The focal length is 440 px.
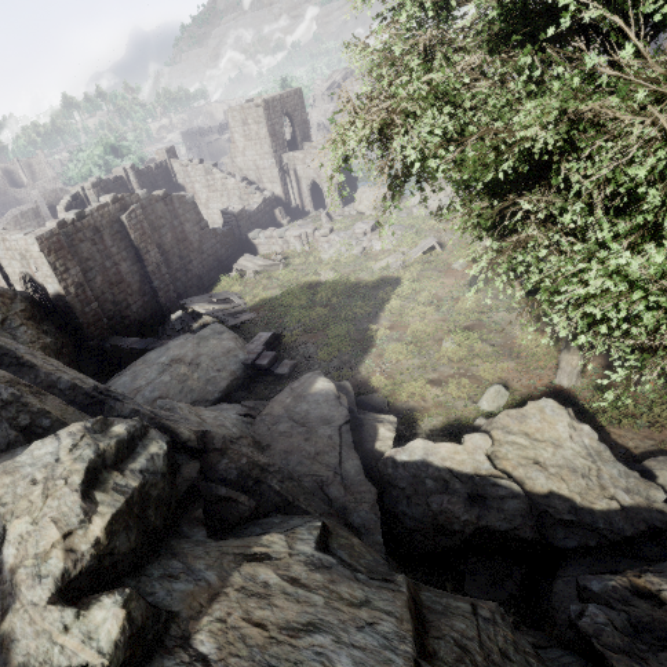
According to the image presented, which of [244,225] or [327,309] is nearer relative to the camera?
[327,309]

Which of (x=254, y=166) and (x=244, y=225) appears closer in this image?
(x=244, y=225)

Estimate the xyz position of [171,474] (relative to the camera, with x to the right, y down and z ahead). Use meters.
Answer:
(-2.67, 2.32, 6.97)

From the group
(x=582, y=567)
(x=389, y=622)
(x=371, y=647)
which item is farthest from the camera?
(x=582, y=567)

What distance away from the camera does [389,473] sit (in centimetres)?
1032

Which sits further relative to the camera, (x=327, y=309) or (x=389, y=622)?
(x=327, y=309)

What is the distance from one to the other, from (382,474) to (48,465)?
705 centimetres

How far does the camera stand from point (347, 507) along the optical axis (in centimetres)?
922

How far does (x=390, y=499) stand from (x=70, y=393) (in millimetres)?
7706

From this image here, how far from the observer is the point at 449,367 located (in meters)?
15.7

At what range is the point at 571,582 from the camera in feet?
26.1

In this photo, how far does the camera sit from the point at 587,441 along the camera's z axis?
30.6 ft

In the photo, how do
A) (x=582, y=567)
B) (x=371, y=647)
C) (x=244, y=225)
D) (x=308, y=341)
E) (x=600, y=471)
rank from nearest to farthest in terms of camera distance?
(x=371, y=647) < (x=582, y=567) < (x=600, y=471) < (x=308, y=341) < (x=244, y=225)

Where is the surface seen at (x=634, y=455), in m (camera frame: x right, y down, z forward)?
(7.02, 2.88, 11.04)

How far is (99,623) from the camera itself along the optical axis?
3885mm

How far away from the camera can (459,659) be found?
4199 millimetres

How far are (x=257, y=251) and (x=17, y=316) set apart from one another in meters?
18.1

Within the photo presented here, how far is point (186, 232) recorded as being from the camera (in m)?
27.6

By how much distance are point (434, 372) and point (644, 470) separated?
6.56 meters

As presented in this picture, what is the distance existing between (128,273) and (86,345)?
460 centimetres

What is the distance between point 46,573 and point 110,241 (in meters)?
21.5

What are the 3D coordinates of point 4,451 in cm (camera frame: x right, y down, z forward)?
(-545, 195, 678)

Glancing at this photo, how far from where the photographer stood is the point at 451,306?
1912 cm
